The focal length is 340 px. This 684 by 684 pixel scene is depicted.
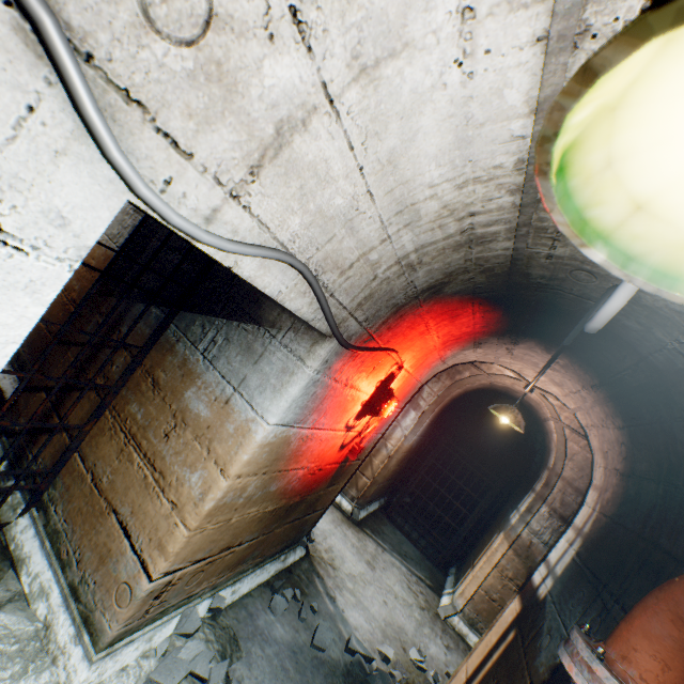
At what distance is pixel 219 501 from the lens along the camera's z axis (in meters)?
1.75

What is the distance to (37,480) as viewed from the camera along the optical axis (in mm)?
2180

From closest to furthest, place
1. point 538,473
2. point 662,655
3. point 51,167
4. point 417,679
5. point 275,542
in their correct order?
point 51,167 < point 662,655 < point 275,542 < point 417,679 < point 538,473

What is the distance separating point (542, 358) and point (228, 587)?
10.4ft

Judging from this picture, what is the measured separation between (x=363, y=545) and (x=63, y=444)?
403 centimetres

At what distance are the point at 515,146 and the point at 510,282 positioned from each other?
95 centimetres

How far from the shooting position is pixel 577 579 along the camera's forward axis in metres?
2.18

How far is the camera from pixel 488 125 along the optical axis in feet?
3.14

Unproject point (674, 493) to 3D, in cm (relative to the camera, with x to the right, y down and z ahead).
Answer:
(167, 76, 172)

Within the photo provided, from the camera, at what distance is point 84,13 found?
50 centimetres

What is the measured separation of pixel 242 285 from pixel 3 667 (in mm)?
2089

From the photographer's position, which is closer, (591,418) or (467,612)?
(591,418)

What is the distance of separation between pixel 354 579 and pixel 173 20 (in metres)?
4.74

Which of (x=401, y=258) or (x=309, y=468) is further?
(x=309, y=468)

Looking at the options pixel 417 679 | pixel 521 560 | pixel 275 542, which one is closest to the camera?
pixel 275 542

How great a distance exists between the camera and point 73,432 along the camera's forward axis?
218cm

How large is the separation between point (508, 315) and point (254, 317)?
1.67 metres

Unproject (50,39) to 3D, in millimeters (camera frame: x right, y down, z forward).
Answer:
(-412, -428, 483)

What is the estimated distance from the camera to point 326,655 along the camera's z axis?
280 cm

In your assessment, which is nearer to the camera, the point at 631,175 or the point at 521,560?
the point at 631,175

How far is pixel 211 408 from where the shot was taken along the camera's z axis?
6.01 ft

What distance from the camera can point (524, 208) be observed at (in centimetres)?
126

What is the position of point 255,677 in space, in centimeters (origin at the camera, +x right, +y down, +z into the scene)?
(-57, 224, 229)
